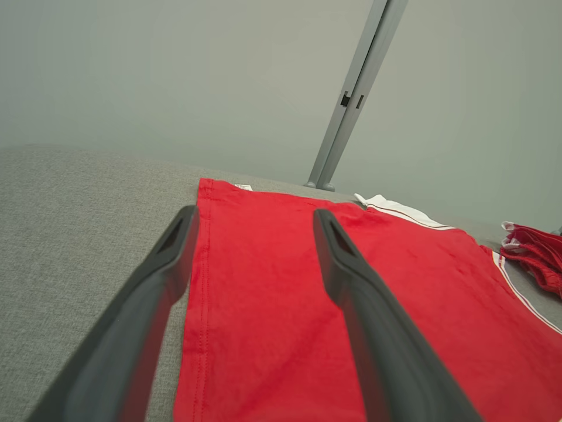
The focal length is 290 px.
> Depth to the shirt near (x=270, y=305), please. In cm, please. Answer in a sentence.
In camera coordinates, the shirt near (x=270, y=305) has a depth of 24 cm.
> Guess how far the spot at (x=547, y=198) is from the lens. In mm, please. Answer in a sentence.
From the lens, the spot at (x=547, y=198) is about 981 mm away.
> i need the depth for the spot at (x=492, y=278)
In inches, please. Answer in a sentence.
The distance between the lens and the spot at (x=492, y=278) is 15 in.
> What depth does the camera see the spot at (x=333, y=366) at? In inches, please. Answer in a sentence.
The spot at (x=333, y=366) is at a depth of 9 in.
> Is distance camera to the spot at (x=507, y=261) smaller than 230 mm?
nope
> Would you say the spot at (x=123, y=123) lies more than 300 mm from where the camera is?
yep
